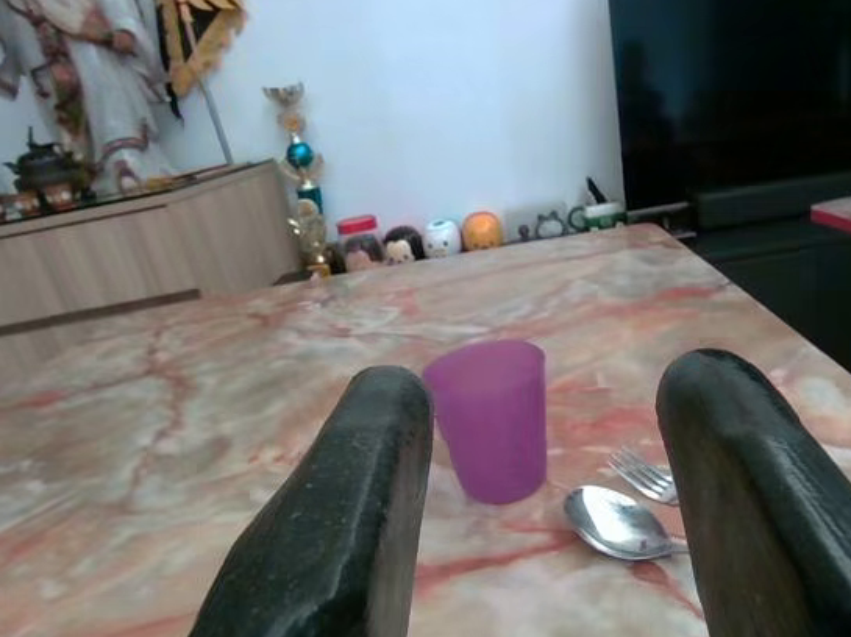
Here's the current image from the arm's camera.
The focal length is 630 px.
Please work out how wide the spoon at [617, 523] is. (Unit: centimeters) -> 3.3
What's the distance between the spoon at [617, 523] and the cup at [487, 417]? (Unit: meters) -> 0.088
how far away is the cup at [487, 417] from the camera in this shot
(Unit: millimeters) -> 346
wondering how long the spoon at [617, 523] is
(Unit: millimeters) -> 60
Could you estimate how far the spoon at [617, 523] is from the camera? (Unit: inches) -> 12.6
